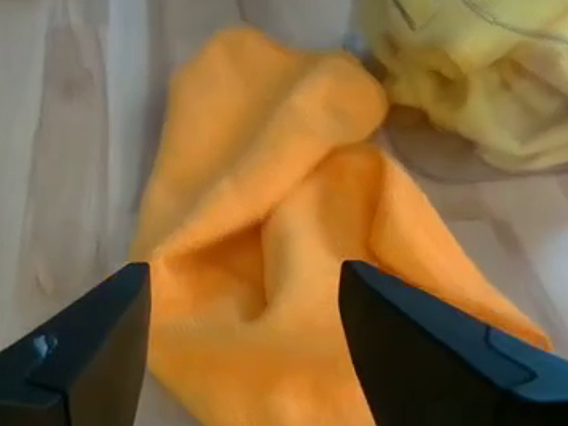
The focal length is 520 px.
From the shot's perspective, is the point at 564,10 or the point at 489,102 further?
the point at 489,102

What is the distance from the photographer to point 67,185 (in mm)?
266

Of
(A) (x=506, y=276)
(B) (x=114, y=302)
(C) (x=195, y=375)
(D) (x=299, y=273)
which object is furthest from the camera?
(A) (x=506, y=276)

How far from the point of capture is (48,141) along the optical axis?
28.1 centimetres

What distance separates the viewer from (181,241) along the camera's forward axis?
0.735 feet

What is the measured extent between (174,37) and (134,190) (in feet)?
0.454

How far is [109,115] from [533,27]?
22.3cm

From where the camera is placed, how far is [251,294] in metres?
0.233

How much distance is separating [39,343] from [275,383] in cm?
16.0

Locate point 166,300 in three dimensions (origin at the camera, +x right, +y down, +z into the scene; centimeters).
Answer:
(-4.9, 3.6, 21.3)

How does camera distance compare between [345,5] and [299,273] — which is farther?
[345,5]

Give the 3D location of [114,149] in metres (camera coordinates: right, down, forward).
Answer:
(-0.097, -0.037, 0.287)

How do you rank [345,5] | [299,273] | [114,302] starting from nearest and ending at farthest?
[114,302] → [299,273] → [345,5]

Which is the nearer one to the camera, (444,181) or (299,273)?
(299,273)

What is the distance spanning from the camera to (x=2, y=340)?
21.2 centimetres

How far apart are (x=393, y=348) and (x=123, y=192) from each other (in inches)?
8.36

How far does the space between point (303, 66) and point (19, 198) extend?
0.172 m

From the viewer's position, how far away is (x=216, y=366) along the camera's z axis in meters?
0.208

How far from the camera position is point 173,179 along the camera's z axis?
257 millimetres

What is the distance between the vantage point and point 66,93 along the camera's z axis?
1.002ft

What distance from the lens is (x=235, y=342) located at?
0.208 metres

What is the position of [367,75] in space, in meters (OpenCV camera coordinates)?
(0.045, -0.076, 0.296)

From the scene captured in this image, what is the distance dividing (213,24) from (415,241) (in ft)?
0.739
